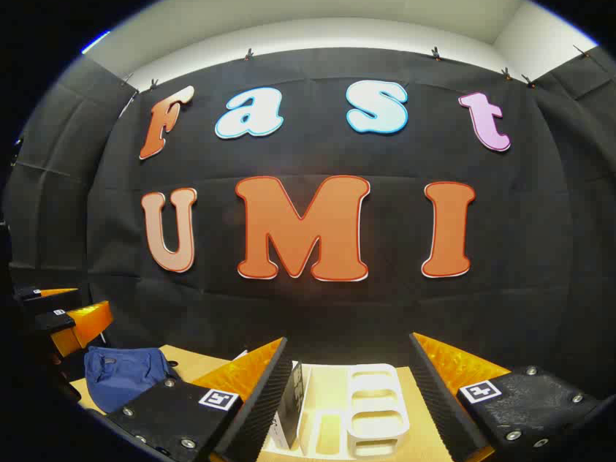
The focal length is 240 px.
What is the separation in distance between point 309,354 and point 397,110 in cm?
86.9

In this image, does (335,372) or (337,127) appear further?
(337,127)

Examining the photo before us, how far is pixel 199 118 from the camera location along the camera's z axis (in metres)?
0.653

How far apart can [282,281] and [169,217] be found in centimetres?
43.0

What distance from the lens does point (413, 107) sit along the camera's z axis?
546mm

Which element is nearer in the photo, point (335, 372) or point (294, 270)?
point (335, 372)

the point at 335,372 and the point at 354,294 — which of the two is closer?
the point at 335,372

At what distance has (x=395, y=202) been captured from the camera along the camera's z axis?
0.549m

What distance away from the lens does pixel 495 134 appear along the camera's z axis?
49.1cm

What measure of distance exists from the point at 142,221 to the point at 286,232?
0.531 m

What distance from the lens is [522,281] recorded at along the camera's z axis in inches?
18.95

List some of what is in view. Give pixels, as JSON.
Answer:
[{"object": "white bookshelf", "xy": [375, 412]}, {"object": "schoolbag", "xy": [123, 376]}]

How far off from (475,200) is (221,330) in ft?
2.936

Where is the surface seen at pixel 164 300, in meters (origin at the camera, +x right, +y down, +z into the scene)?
(-0.500, 0.260, 0.651)

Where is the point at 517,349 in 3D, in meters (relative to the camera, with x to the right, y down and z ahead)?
(0.747, 0.502, 0.476)

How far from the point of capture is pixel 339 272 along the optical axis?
0.572 metres

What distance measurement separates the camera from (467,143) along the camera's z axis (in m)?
0.515

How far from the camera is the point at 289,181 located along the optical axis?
1.929 ft
